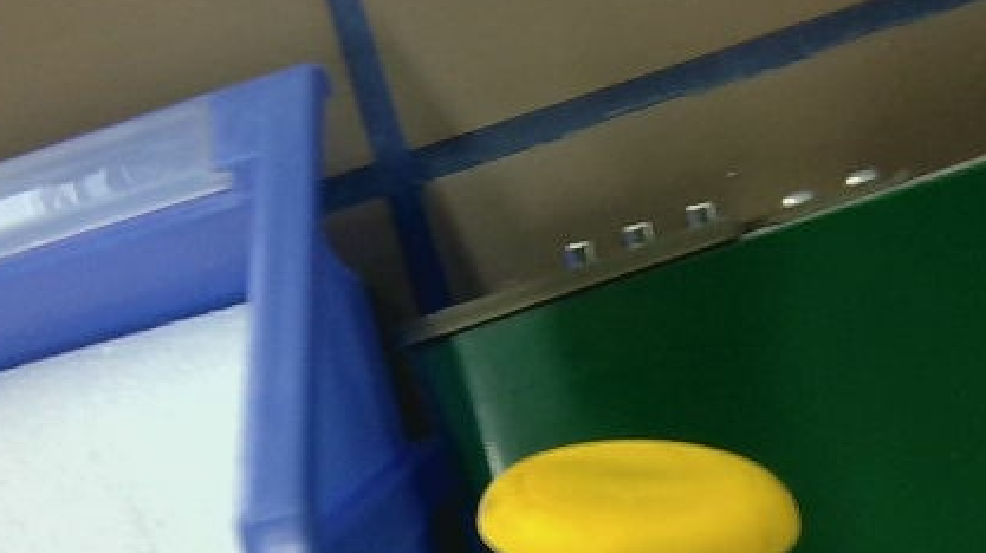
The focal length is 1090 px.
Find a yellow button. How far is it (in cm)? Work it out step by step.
Location: (646, 528)
Endpoints: (481, 529), (798, 529)
Apparent size = 798 - 481 = 317 px
Real size ~ 4.3 cm
Depth = focal length * real size / apparent size = 1090 * 4.3 / 317 = 14.8 cm
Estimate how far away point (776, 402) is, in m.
0.226
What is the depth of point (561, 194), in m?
0.293
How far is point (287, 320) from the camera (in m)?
0.206
